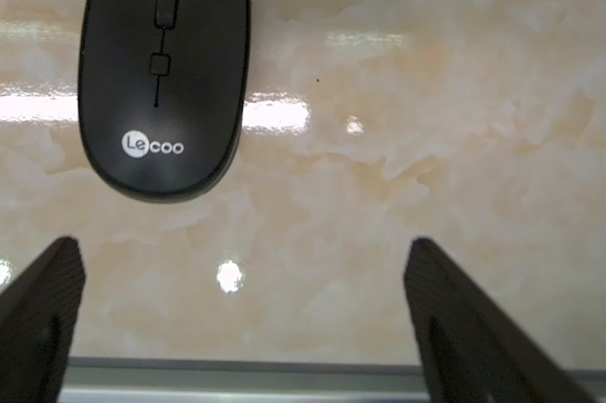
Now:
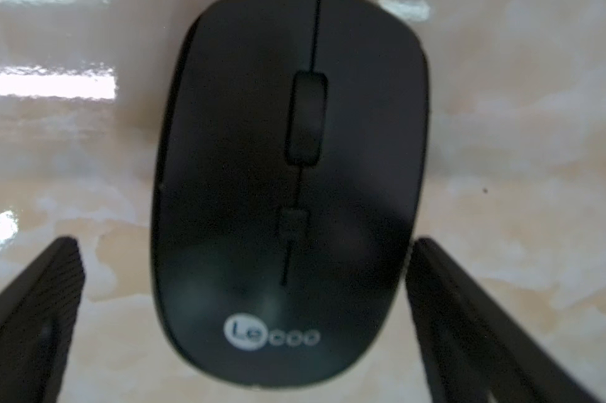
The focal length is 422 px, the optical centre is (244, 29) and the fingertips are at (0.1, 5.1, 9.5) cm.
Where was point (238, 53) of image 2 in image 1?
out of view
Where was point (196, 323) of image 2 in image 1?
[104, 140]
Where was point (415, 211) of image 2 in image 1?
[245, 67]
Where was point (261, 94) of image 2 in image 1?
out of view
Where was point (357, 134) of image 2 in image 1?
[201, 13]
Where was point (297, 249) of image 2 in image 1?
[163, 81]
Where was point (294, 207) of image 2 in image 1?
[160, 54]
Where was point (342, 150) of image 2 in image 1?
[192, 22]
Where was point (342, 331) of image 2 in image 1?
[199, 145]
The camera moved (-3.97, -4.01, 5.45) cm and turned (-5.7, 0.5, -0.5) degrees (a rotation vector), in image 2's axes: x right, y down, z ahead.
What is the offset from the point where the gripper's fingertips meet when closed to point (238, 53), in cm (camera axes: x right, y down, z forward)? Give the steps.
Match in image 1: out of view, so can't triangulate
Estimated depth ≈ 8.8 cm
Right of the camera = (x − centre x) × depth ÷ focal length = (238 − 244) × 8.8 ÷ 422 = -0.1 cm
Down from the camera = (y − centre y) × depth ÷ focal length = (53 − 29) × 8.8 ÷ 422 = 0.5 cm
Offset = (right, down, depth) − fingertips = (-0.1, 0.5, 8.8) − (0.1, 5.1, 9.5) = (-0.2, -4.6, -0.7) cm
Is that point where the fingertips would close? no
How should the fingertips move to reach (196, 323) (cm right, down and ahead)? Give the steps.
Match in image 1: (104, 140)
Lens distortion: small
Corrected for the turn = (104, 140) rotated by (5.7, -0.5, 0.5) degrees = (102, 95)
Parallax in y = 95 − 323 = -228 px
Pixels from centre = 95 − 29 = 66 px
Depth = (focal length × move down − pixels from centre × move ahead) ÷ parallax = (422 × (-4.01) − 66 × 5.45) ÷ (-228) = (-1692.22 − 359.7) ÷ (-228) = -2051.92 ÷ (-228) = 9.0 cm
Right of the camera ≈ -1.0 cm
Down from the camera ≈ 5.9 cm
Offset = (right, down, depth) − fingertips = (-1.0, 5.9, 9.0) − (0.1, 5.1, 9.5) = (-1.1, 0.8, -0.5) cm
Is that point where the fingertips would close? yes
